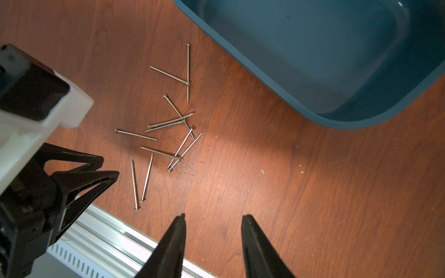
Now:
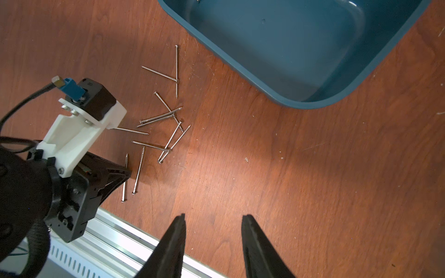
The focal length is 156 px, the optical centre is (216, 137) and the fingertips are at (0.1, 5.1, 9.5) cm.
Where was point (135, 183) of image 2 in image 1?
[143, 190]
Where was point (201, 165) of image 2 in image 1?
[213, 175]
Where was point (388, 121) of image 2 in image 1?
[426, 137]
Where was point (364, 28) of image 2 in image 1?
[408, 32]
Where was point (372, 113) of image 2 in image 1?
[408, 128]
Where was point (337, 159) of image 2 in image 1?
[364, 176]
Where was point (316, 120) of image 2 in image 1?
[343, 133]
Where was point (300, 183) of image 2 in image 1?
[321, 199]
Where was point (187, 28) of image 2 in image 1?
[199, 24]
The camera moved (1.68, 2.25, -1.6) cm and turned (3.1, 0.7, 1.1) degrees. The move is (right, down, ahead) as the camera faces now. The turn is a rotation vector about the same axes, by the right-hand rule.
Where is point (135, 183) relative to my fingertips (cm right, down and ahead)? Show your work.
Same point in image 1: (143, 190)
Lens distortion: small
Without the rotation = (143, 190) rotated by (-3.1, -0.7, -1.1) degrees = (140, 201)
Shift in y = 201 - 183 = 18 px
Pixels from centre = 201 - 137 = 64 px
Depth = (focal length * move down - pixels from centre * move ahead) / shift = (156 * 2.25 - 64 * (-1.6)) / 18 = (351 - (-102.4)) / 18 = 453.4 / 18 = 25.2 cm
Right of the camera: about -13.1 cm
Down from the camera: about 6.9 cm
From the fingertips = (right, down, depth) - fingertips = (-13.1, 6.9, 25.2) - (0.1, 5.1, 9.5) = (-13.2, 1.8, 15.7) cm
If I closed now, would that point be between the fingertips? no
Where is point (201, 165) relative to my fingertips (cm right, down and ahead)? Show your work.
Same point in image 1: (213, 175)
Lens distortion: small
Without the rotation = (213, 175) rotated by (-3.1, -0.7, -1.1) degrees = (212, 184)
Shift in y = 184 - 165 = 19 px
Pixels from centre = 184 - 137 = 47 px
Depth = (focal length * move down - pixels from centre * move ahead) / shift = (156 * 2.25 - 47 * (-1.6)) / 19 = (351 - (-75.2)) / 19 = 426.2 / 19 = 22.4 cm
Right of the camera: about -2.2 cm
Down from the camera: about 3.7 cm
From the fingertips = (right, down, depth) - fingertips = (-2.2, 3.7, 22.4) - (0.1, 5.1, 9.5) = (-2.3, -1.4, 12.9) cm
If I closed now, would that point be between the fingertips? no
